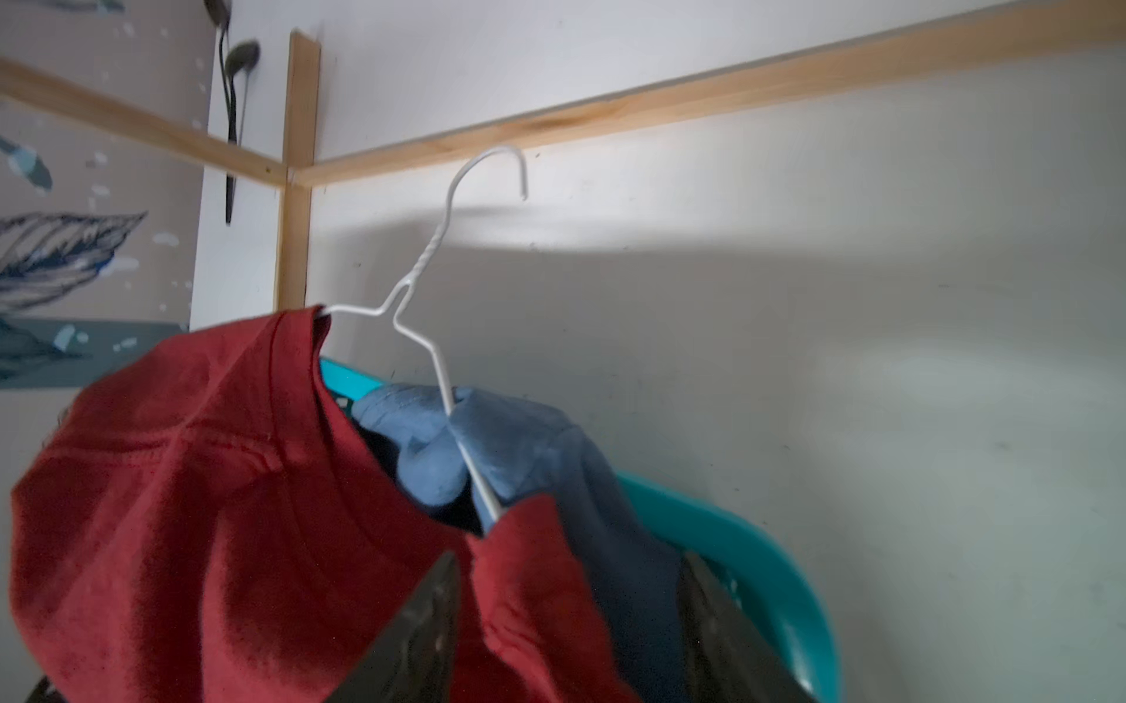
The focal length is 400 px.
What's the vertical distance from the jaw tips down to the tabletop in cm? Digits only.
13.7
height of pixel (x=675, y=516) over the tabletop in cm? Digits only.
10.2
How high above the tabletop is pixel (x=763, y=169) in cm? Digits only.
0.0
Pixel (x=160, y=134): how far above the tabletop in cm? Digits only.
11.0
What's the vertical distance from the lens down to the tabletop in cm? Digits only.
22.1
